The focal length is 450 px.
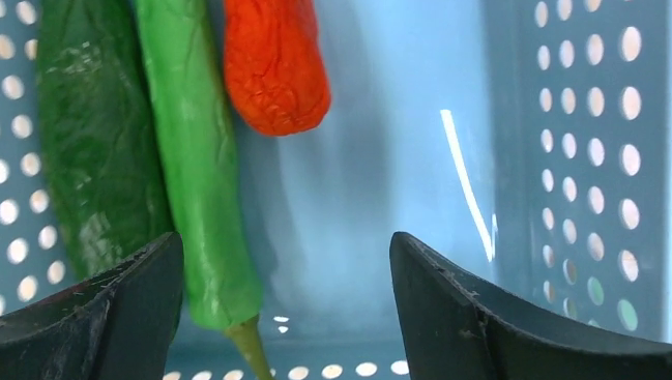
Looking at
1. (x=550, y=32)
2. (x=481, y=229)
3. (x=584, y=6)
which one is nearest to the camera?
(x=584, y=6)

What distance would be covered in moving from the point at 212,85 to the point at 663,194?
0.471 feet

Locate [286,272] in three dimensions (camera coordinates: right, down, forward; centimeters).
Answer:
(-2.4, 3.9, 20.9)

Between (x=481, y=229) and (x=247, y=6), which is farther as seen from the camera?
(x=481, y=229)

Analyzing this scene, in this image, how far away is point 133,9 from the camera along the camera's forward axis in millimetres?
176

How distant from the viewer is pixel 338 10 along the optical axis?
18.3 cm

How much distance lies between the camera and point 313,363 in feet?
0.661

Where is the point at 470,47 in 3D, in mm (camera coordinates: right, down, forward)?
(54, -58, 184)

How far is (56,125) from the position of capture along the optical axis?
160mm

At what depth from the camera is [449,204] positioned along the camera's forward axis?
0.199 m

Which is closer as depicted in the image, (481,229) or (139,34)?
(139,34)

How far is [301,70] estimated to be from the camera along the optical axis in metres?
0.158

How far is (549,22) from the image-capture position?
15.6 cm

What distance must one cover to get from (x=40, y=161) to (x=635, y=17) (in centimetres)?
20.0

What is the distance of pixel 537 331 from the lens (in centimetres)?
7.4

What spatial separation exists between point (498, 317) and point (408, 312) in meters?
0.048

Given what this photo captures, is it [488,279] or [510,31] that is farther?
[488,279]

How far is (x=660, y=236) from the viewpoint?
0.391 ft

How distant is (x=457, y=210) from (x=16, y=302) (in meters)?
0.176

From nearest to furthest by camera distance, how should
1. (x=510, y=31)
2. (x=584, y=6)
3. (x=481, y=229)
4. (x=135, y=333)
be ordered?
(x=135, y=333) < (x=584, y=6) < (x=510, y=31) < (x=481, y=229)

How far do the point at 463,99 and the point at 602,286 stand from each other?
0.085 meters

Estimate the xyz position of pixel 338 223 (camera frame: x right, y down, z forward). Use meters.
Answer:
(0.001, 0.015, 0.203)

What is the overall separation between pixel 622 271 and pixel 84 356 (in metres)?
0.140
